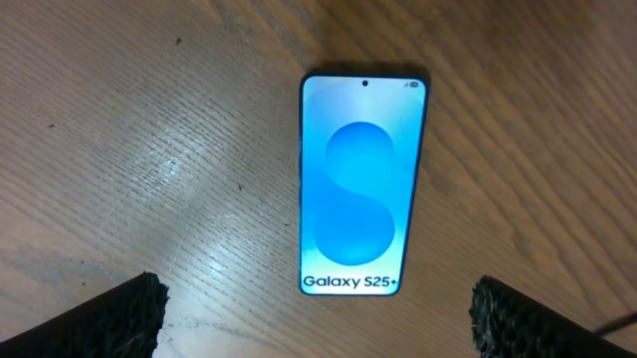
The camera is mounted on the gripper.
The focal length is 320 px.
How far away from the viewer does the spot at 410,17 sit? No need to be exact. Reply in plain English. Answer: Looking through the camera, the spot at 410,17 is about 182 mm away.
The spot at 597,52 from the spot at 4,106, distance? No need to be exact. Reply in plain English. Answer: The spot at 597,52 and the spot at 4,106 are 355 mm apart.
What's the distance to the spot at 52,253 from the camera position? No need to be exact. Reply in plain English. Answer: The depth of the spot at 52,253 is 225 mm.
Of the spot at 597,52 and the spot at 6,292, which lies nearer to the camera? Reply in plain English. Answer: In the depth comparison of the spot at 597,52 and the spot at 6,292, the closer one is the spot at 597,52.
Is distance camera to the spot at 4,106 smaller than 300 mm? Write 1 for yes and 0 for no. Answer: 1
